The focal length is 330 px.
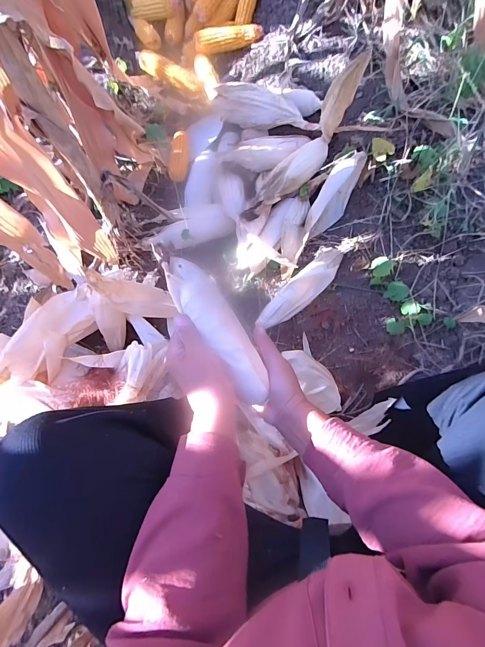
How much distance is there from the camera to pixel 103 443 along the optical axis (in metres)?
0.346

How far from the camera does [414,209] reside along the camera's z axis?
69.0 centimetres

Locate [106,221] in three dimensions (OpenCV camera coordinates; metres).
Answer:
(-0.273, -0.206, 0.663)

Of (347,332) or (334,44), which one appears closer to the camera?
(347,332)

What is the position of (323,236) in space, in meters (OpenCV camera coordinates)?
(0.188, -0.203, 0.769)

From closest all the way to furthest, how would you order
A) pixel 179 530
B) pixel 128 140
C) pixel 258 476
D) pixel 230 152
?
pixel 179 530 < pixel 258 476 < pixel 128 140 < pixel 230 152

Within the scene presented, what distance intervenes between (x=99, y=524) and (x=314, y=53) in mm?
1105

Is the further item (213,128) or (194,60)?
(194,60)

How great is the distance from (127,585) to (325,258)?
62.7 centimetres

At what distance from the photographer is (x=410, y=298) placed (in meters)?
0.684

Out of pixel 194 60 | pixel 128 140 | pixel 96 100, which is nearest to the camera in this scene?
pixel 96 100

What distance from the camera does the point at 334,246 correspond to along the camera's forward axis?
75.5 centimetres

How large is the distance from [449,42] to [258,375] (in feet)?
3.362

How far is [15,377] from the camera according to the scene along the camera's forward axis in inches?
22.49

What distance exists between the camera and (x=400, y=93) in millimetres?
750

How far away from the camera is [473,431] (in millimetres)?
344

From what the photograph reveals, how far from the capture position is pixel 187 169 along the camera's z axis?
32.66 inches

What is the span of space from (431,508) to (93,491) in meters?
0.329

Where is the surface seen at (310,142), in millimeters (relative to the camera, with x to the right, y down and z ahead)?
(159, -420, 768)

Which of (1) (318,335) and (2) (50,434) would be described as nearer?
(2) (50,434)

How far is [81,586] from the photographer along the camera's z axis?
325 mm

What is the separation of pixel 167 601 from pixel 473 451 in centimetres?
32.2

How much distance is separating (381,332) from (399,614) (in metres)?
0.552
